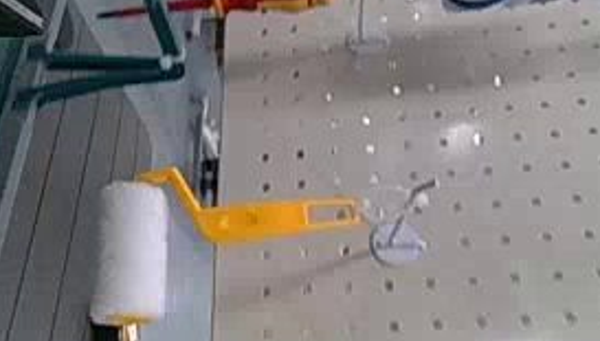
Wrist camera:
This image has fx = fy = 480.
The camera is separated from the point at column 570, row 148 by 38 cm.
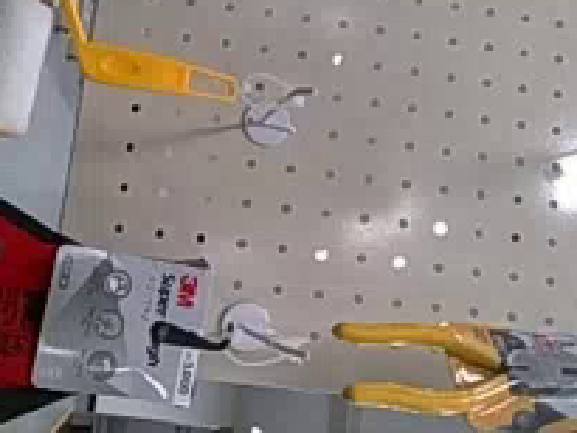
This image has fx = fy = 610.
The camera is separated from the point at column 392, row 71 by 47 cm.
